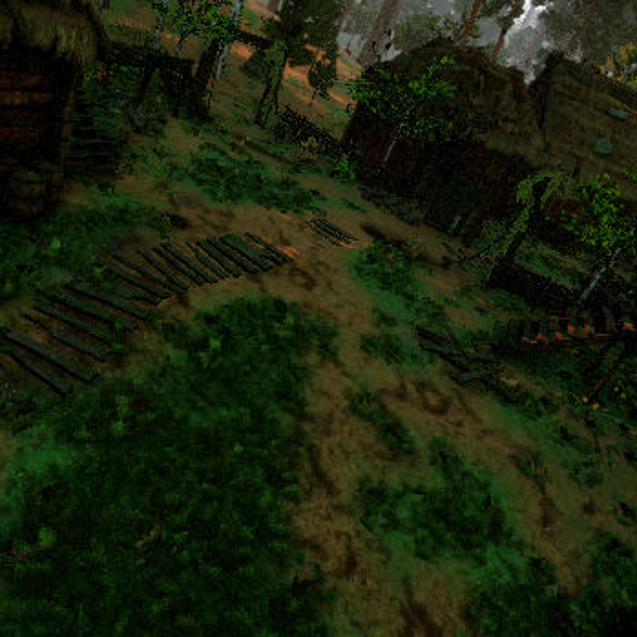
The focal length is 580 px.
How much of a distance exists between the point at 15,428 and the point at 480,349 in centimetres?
1028

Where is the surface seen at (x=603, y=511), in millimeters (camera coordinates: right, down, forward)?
(5327, 3581, 11390)

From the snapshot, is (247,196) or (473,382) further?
(247,196)

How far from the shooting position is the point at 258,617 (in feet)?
22.6

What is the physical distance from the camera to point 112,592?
20.7 feet

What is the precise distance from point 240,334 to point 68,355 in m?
3.13

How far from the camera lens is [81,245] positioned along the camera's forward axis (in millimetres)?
11235

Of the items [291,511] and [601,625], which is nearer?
[601,625]

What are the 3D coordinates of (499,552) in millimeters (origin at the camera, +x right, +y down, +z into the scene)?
(2786, 3576, 9408)

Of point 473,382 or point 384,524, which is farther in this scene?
point 473,382

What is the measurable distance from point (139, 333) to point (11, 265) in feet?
8.07

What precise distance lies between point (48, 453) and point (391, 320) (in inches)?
340

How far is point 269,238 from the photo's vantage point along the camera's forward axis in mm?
14919

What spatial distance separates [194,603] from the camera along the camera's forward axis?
6.71m

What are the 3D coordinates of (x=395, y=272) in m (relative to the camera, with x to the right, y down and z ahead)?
(2.07, -1.28, 15.86)

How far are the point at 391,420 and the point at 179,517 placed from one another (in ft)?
15.0

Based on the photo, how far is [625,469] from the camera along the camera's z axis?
12.4 metres

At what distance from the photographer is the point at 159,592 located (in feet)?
21.6

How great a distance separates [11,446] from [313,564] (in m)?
3.98

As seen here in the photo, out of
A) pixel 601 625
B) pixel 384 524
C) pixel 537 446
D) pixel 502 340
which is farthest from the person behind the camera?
pixel 502 340

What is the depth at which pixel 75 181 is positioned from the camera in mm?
13560

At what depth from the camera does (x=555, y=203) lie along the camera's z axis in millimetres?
29185

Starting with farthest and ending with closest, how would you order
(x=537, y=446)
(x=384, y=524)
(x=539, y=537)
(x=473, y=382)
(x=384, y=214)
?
1. (x=384, y=214)
2. (x=473, y=382)
3. (x=537, y=446)
4. (x=539, y=537)
5. (x=384, y=524)
